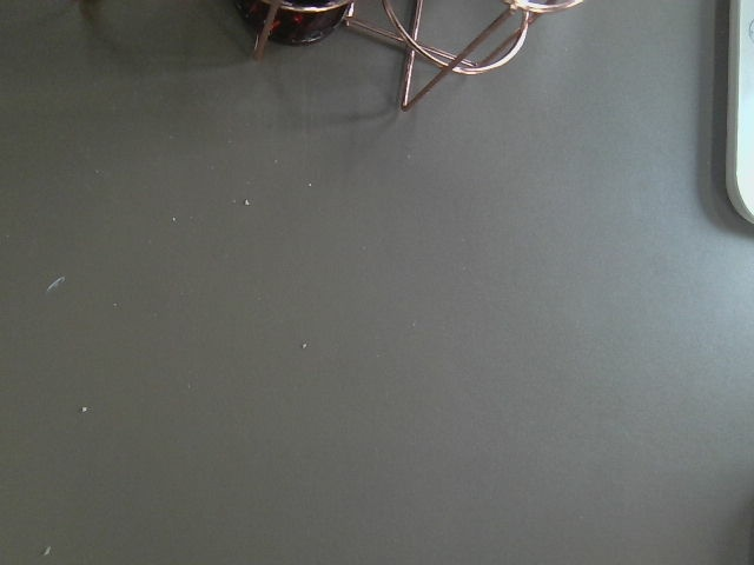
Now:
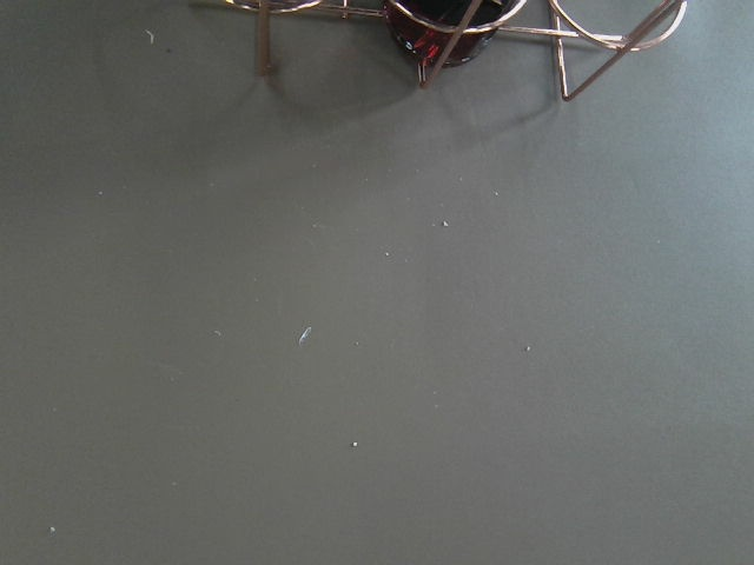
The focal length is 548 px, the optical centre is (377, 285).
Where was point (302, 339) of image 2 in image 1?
[51, 288]
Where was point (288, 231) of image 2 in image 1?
[64, 170]
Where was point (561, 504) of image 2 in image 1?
[301, 505]
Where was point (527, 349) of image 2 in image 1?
[304, 345]
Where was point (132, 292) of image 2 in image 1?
out of view
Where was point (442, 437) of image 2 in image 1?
[189, 418]
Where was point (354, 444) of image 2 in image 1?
[83, 409]
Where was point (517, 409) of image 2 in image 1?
[278, 403]
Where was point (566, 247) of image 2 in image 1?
[369, 254]
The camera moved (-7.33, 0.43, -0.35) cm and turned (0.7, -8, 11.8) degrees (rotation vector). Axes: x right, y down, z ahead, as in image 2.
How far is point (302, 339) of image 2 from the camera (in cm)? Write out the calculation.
Same point in image 1: (51, 288)
Lens distortion: small
With the camera's turn undone = (51, 288) rotated by (-0.7, 8, -11.8) degrees = (154, 349)
Shift in x = 154 - 302 = -148 px
Pixels from centre = 154 - 377 = -223 px
Depth = (focal length × move right - pixels from centre × move ahead) / shift = (548 × (-7.33) - (-223) × (-0.35)) / (-148) = (-4016.84 - 78.05) / (-148) = -4094.89 / (-148) = 27.7 cm
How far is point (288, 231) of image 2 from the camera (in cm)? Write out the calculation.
Same point in image 1: (64, 170)
Lens distortion: small
With the camera's turn undone = (64, 170) rotated by (-0.7, 8, -11.8) degrees = (144, 239)
Shift in x = 144 - 288 = -144 px
Pixels from centre = 144 - 377 = -233 px
Depth = (focal length × move right - pixels from centre × move ahead) / shift = (548 × (-7.33) - (-233) × (-0.35)) / (-144) = (-4016.84 - 81.55) / (-144) = -4098.39 / (-144) = 28.5 cm
